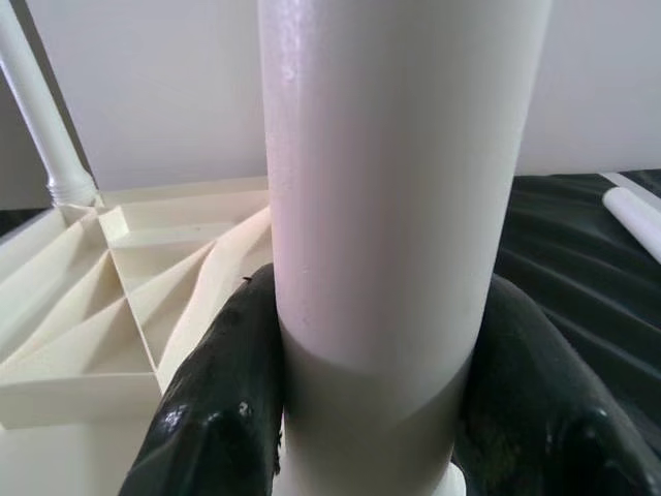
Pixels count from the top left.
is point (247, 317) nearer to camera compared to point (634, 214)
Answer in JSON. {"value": true}
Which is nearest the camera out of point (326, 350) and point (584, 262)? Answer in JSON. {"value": "point (326, 350)"}
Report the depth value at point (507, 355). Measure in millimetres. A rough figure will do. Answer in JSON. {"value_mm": 61}
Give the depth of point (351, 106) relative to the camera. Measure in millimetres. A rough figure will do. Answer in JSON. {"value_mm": 51}
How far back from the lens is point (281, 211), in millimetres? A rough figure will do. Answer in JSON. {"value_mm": 61}
